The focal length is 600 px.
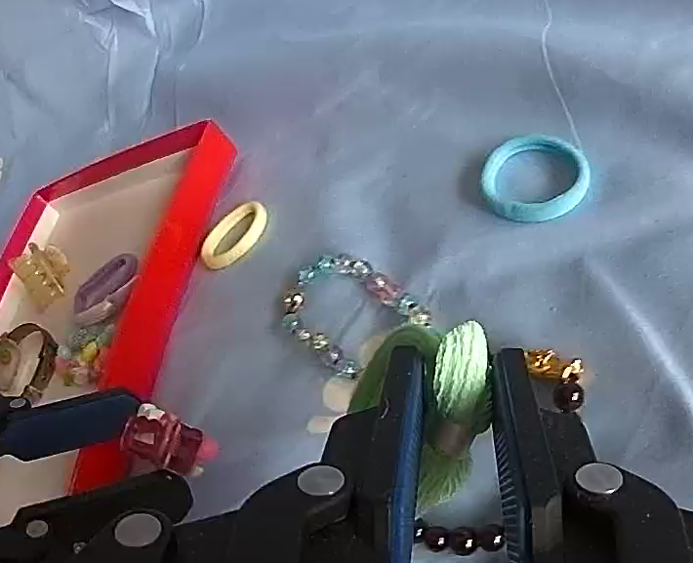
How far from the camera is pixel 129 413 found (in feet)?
0.696

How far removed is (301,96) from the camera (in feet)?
1.039

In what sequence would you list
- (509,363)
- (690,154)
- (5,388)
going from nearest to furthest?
1. (509,363)
2. (690,154)
3. (5,388)

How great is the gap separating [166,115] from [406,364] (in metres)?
0.393

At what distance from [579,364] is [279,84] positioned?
9.76 inches

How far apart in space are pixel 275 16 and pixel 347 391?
0.991 ft

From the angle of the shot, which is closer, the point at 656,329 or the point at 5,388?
the point at 656,329

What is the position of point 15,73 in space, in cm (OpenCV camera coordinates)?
(-40.8, -22.9, 61.1)

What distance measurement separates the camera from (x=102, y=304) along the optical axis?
31.1 cm

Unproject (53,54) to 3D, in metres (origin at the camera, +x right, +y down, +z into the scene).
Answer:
(-0.334, -0.234, 0.573)

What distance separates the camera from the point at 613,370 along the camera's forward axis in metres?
0.149

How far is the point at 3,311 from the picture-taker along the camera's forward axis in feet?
1.312

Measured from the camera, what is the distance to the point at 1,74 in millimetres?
622

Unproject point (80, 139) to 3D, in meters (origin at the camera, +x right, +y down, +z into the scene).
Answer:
(-0.278, -0.136, 0.562)

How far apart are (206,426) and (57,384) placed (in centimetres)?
14.6

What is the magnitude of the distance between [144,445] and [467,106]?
180 millimetres

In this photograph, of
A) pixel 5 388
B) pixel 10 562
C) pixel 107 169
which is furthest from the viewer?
pixel 107 169

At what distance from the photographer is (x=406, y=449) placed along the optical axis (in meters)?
0.089

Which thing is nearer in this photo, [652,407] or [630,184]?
[652,407]

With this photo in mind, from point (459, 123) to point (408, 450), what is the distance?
0.177 meters

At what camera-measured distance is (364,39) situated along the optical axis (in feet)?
0.951

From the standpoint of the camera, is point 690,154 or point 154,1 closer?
point 690,154

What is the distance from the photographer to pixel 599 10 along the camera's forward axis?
21.6 cm
